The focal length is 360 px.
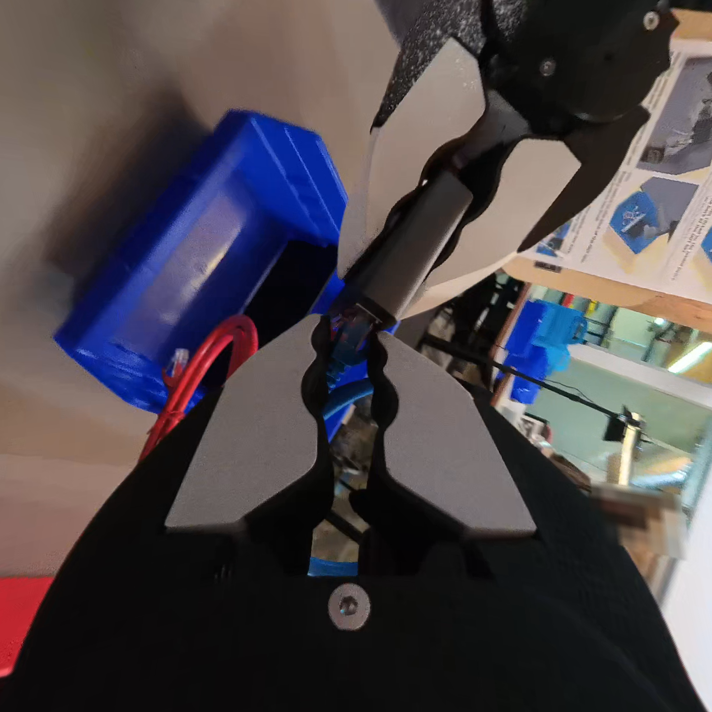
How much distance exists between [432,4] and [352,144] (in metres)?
0.326

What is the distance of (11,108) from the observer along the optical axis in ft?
0.641

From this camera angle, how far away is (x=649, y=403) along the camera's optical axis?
137.85 inches

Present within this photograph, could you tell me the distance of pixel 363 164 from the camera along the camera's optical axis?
0.137m

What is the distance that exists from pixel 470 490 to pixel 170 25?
330 mm

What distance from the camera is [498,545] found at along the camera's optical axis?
62 mm

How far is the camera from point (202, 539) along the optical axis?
6.2 centimetres

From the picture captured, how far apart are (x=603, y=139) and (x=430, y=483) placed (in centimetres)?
15.2

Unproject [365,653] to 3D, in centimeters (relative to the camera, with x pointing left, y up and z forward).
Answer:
(-0.1, -3.7, 4.6)

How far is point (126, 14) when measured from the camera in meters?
0.218

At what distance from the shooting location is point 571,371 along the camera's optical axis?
3735 mm

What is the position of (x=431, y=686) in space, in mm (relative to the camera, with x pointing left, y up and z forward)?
(-9, -39, 43)

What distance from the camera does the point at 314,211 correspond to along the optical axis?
0.330 meters

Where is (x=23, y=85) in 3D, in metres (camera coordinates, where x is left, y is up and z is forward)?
(0.181, 0.148, 0.196)

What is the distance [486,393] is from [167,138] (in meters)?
1.738

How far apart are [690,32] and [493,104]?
0.523m

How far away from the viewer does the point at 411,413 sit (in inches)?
3.49

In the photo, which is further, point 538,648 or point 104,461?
point 104,461

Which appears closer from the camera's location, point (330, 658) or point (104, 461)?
point (330, 658)

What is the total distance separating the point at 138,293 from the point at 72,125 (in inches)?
4.10
